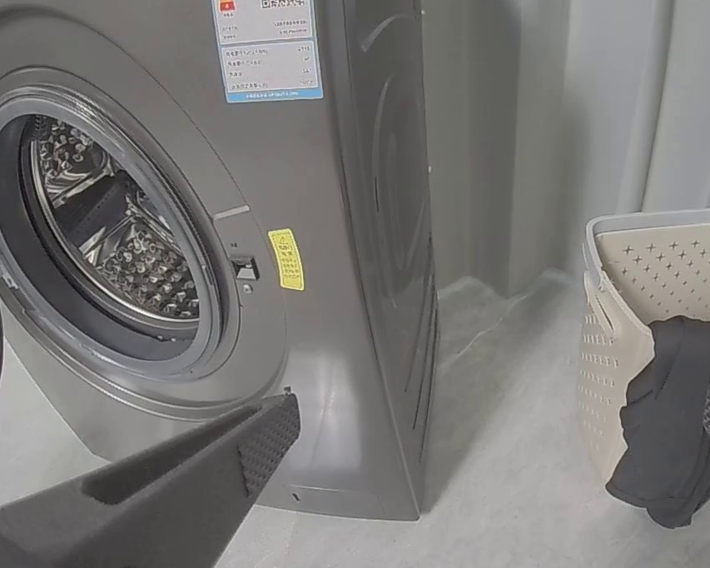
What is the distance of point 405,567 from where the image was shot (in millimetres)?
575

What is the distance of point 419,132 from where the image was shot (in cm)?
53.7

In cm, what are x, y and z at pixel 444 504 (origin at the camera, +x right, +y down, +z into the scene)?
(11.6, 33.9, 63.6)

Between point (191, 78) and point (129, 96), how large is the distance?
0.07 meters

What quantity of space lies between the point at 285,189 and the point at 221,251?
0.323 feet

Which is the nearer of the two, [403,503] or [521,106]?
[403,503]

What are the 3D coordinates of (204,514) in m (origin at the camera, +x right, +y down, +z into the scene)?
(-0.031, 0.044, 0.083)

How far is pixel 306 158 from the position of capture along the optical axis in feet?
0.92

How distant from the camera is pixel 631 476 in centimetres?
40.7

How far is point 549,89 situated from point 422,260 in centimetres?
41.8

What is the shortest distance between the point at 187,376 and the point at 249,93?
1.104ft

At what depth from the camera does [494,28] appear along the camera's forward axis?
630 mm

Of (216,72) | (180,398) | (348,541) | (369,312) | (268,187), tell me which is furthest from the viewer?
(348,541)

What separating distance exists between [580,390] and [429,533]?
0.33 meters

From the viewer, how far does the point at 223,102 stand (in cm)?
27.2

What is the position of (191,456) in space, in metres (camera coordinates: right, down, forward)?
(-0.033, 0.034, 0.085)

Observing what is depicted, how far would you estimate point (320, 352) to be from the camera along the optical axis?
1.304ft

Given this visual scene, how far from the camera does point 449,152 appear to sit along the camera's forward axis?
0.82 meters

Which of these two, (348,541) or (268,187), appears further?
(348,541)

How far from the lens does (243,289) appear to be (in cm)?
38.3

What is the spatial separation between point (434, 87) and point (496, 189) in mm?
240

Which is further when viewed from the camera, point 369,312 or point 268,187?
point 369,312

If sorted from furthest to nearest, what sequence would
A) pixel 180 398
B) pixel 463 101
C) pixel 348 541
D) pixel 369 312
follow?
1. pixel 463 101
2. pixel 348 541
3. pixel 180 398
4. pixel 369 312
